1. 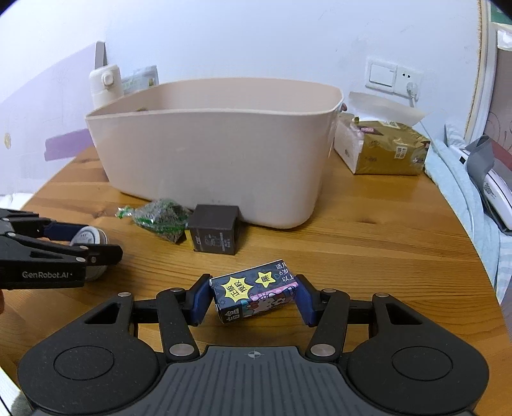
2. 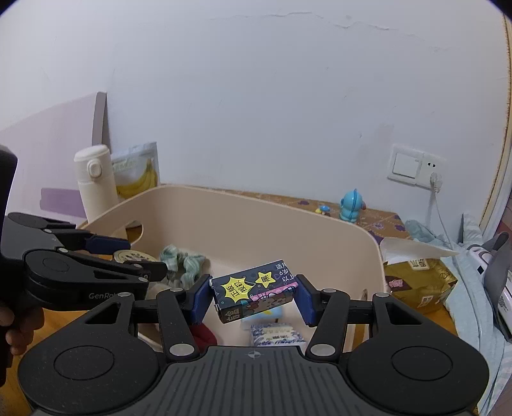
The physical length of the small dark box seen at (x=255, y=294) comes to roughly 4.5 cm.
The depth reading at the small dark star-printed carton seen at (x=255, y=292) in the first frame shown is 12.3 cm.
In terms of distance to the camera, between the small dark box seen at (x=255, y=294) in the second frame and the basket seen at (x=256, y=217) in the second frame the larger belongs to the basket.
